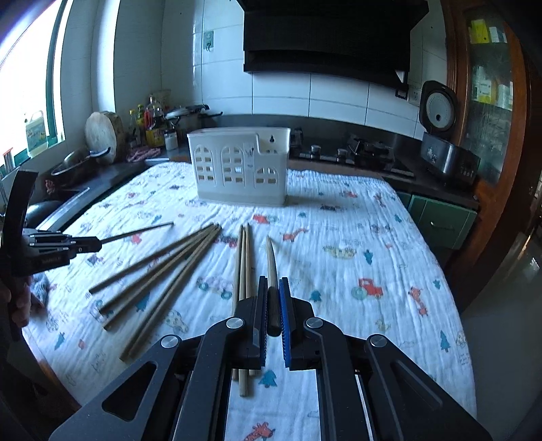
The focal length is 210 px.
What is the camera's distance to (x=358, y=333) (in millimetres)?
190

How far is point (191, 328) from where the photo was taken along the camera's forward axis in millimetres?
193

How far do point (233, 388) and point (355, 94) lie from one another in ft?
4.157

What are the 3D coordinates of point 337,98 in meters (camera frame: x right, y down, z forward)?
(0.371, -0.730, 0.939)

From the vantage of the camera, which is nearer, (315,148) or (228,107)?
(315,148)

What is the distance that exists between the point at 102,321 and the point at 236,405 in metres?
0.192

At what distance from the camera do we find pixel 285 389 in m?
0.146

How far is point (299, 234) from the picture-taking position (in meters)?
0.326

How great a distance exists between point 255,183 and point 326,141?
0.807 metres

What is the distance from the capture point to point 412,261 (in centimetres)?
27.5

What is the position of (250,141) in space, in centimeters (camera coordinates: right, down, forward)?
(-3.3, -15.2, 33.2)

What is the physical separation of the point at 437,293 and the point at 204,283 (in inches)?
12.88

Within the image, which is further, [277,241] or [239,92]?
[239,92]

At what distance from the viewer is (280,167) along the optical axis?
35.8 cm

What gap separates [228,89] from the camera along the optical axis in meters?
1.013

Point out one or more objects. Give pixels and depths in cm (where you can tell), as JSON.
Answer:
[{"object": "lighter chopstick", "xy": [271, 261]}, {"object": "holder", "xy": [241, 166], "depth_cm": 36.2}, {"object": "green cabinet", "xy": [440, 221], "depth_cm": 63.9}, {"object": "pan", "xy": [78, 161]}, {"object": "stove", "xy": [366, 156], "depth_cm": 80.5}, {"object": "rice cooker", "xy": [440, 136]}]

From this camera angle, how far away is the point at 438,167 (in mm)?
668

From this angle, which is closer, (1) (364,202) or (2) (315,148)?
(1) (364,202)
